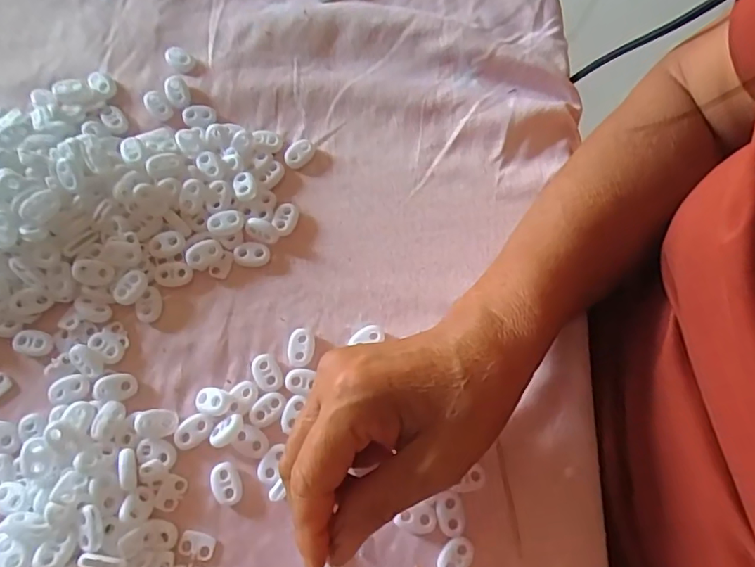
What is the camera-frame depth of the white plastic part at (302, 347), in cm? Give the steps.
Edges: (300, 328), (300, 367)
Real span parallel to the image plane ~ 2.4 cm
Span in the image = 367 - 328 = 39 px
Focal length ~ 520 px
Distance from the camera = focal length * real span / span in the image = 520 * 2.4 / 39 = 32.0 cm
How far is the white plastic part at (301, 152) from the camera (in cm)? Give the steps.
Edges: (288, 166), (312, 142)
Real span parallel to the image plane ~ 2.3 cm
Span in the image = sqrt((312 - 288)**2 + (166 - 142)**2) = 34 px
Distance from the camera = focal length * real span / span in the image = 520 * 2.3 / 34 = 35.2 cm
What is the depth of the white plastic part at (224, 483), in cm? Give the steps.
Edges: (226, 461), (226, 506)
Real span parallel to the image plane ~ 2.4 cm
Span in the image = 506 - 461 = 45 px
Distance from the camera = focal length * real span / span in the image = 520 * 2.4 / 45 = 27.7 cm
